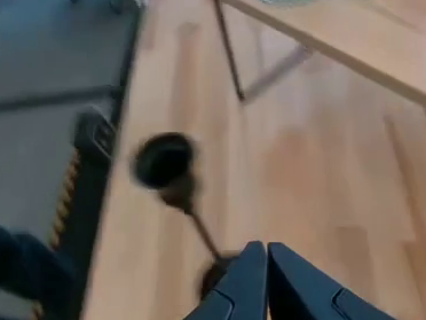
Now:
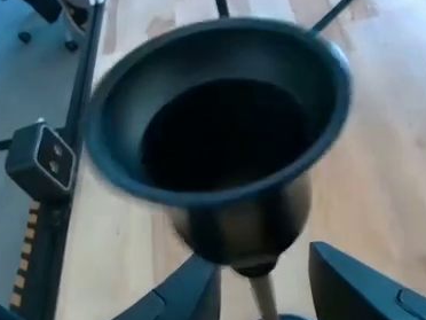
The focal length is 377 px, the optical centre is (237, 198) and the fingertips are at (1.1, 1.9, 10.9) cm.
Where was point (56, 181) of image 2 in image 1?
[105, 153]
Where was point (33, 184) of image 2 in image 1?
[90, 154]
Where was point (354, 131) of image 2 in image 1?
[316, 133]
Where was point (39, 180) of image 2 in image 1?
[94, 152]
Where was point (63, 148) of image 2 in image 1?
[110, 129]
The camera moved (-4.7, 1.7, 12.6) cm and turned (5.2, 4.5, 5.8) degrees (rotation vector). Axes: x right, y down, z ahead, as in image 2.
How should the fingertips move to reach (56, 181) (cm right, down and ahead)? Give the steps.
Same point in image 1: (105, 153)
Lens distortion: small
With the camera's turn undone = (105, 153) rotated by (-5.2, -4.5, -5.8) degrees = (69, 202)
Disparity in y = 202 - 181 = 21 px
Pixels from centre = 202 - 198 = 4 px
Depth = (focal length * move down - pixels from centre * move ahead) / disparity = (377 * 1.7 - 4 * 12.6) / 21 = (640.9 - 50.4) / 21 = 590.5 / 21 = 28.1 cm
Right of the camera = (x - centre x) * depth / focal length = (56 - 237) * 28.1 / 377 = -13.5 cm
Down from the camera = (y - centre y) * depth / focal length = (181 - 198) * 28.1 / 377 = -1.3 cm
From the fingertips = (right, down, depth) - fingertips = (-13.5, -1.3, 28.1) - (1.1, 1.9, 10.9) = (-14.6, -3.2, 17.2) cm
Is that point where the fingertips would close? no
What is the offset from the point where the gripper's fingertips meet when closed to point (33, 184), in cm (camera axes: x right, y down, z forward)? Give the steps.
Same point in image 1: (90, 154)
Lens distortion: small
With the camera's turn undone = (90, 154) rotated by (-5.2, -4.5, -5.8) degrees = (53, 204)
Disparity in x = 53 - 33 = 20 px
Pixels from centre = 53 - 237 = -184 px
Depth = (focal length * move right - pixels from centre * move ahead) / disparity = (377 * (-4.7) - (-184) * 12.6) / 20 = (-1771.9 - (-2318.4)) / 20 = 546.5 / 20 = 27.3 cm
Right of the camera = (x - centre x) * depth / focal length = (33 - 237) * 27.3 / 377 = -14.8 cm
Down from the camera = (y - centre y) * depth / focal length = (184 - 198) * 27.3 / 377 = -1.0 cm
From the fingertips = (right, down, depth) - fingertips = (-14.8, -1.0, 27.3) - (1.1, 1.9, 10.9) = (-15.9, -2.9, 16.4) cm
Is that point where the fingertips would close? no
